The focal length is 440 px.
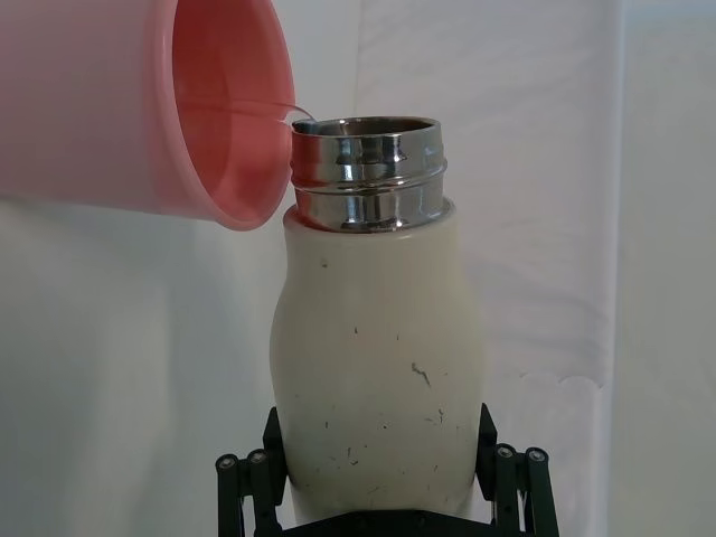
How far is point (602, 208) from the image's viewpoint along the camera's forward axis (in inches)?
17.92

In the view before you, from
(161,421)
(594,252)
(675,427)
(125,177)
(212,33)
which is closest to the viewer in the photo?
(125,177)

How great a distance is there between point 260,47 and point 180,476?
8.31 inches

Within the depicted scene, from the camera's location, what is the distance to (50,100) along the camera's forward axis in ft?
0.312

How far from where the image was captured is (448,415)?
125 mm

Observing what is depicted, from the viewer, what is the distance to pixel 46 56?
3.64 inches

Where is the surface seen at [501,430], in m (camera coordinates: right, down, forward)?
(0.148, 0.163, 0.462)

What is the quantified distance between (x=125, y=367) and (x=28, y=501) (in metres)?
0.056

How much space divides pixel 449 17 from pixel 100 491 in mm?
547

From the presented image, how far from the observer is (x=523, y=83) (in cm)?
48.0

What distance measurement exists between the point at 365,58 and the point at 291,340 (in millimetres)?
496

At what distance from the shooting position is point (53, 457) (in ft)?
0.508

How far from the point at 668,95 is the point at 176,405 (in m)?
0.614

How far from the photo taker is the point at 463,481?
14.1cm

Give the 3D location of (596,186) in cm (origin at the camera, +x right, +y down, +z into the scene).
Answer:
(24.6, -9.3, 45.7)

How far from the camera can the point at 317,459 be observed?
132 mm

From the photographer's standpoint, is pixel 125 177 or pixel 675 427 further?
pixel 675 427

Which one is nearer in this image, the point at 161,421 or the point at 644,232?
the point at 161,421

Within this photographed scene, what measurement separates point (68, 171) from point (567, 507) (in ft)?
1.672

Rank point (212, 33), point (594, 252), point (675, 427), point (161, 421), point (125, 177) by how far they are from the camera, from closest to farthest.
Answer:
point (125, 177)
point (212, 33)
point (161, 421)
point (594, 252)
point (675, 427)

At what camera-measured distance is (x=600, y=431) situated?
0.445 meters

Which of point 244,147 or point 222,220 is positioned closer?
point 222,220

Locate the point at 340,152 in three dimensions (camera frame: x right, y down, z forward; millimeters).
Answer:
(-5, -29, 103)
